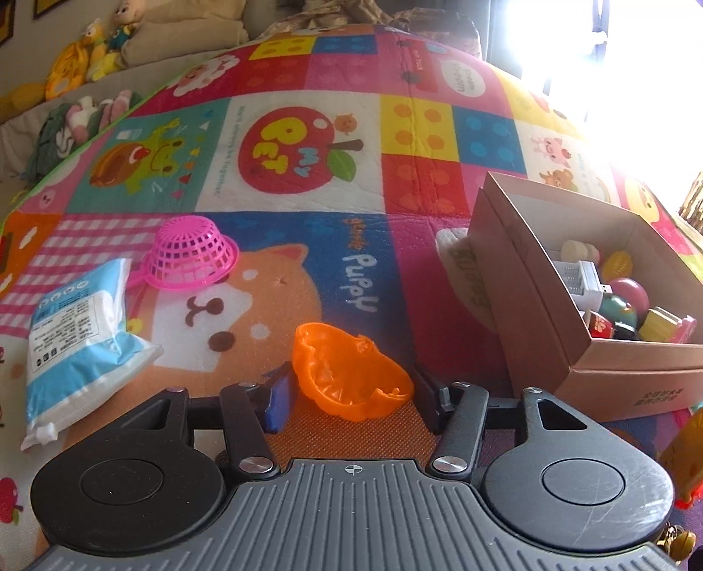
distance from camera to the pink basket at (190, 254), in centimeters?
Roughly 21.2 cm.
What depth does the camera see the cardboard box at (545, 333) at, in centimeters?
Roughly 14.1 cm.
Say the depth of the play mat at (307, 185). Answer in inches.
Roughly 13.3 in.
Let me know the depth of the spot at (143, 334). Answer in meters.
Roughly 0.180 m.
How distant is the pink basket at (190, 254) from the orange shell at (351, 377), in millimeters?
Roughly 150 mm.
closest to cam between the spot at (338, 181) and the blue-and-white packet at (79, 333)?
The blue-and-white packet at (79, 333).
